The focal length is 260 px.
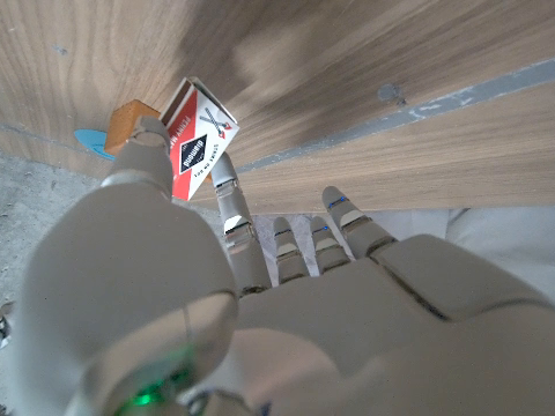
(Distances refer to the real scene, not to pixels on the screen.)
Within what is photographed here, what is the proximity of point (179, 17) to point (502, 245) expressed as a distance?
411 mm

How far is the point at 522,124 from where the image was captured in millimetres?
183

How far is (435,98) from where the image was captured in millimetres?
168

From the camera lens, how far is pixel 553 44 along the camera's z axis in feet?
0.413

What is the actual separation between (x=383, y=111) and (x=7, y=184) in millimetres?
689

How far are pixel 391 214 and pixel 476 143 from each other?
0.249 m

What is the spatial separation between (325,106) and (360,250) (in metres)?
0.113

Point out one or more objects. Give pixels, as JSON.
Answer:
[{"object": "block", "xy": [128, 121]}]

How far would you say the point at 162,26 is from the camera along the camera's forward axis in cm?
13.8

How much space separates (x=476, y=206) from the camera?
0.359 metres

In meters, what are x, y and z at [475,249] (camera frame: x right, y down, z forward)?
(0.258, 0.050, 0.360)

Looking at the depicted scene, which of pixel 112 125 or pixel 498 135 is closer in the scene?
pixel 498 135

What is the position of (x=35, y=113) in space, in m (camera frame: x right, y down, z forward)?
(-0.277, -0.099, 0.274)

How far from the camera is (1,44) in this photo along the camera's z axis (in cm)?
16.8

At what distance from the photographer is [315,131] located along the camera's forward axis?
0.741 feet

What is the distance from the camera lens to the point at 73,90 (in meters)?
0.213

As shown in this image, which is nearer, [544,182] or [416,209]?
[544,182]

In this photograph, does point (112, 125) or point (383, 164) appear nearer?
point (112, 125)
